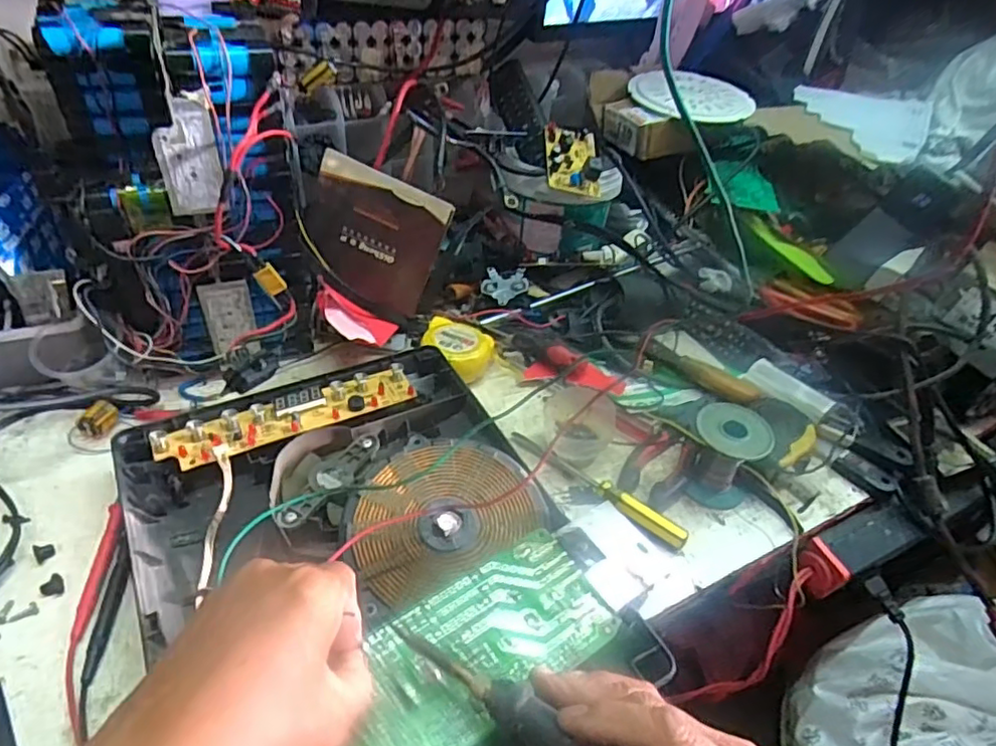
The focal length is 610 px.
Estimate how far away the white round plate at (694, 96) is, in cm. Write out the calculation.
Opposite edges: (627, 84), (756, 107)
True span across the view: about 15.7 cm
Span in pixels = sqrt((756 - 627)^2 + (107 - 84)^2) = 131 px
Distance from the camera = focal length * true span / span in pixels = 610 * 15.7 / 131 = 73.1 cm
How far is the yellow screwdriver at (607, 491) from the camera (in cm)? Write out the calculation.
Opposite edges: (516, 432), (685, 544)
True span across the view: about 16.9 cm
Span in pixels = sqrt((685 - 516)^2 + (544 - 432)^2) = 203 px
Distance from the camera = focal length * true span / span in pixels = 610 * 16.9 / 203 = 50.8 cm
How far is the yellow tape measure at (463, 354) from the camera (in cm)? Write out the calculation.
Opposite edges: (428, 322), (491, 364)
True span across the view: about 7.5 cm
Span in pixels = sqrt((491 - 428)^2 + (364 - 322)^2) = 76 px
Distance from the camera = focal length * true span / span in pixels = 610 * 7.5 / 76 = 60.2 cm
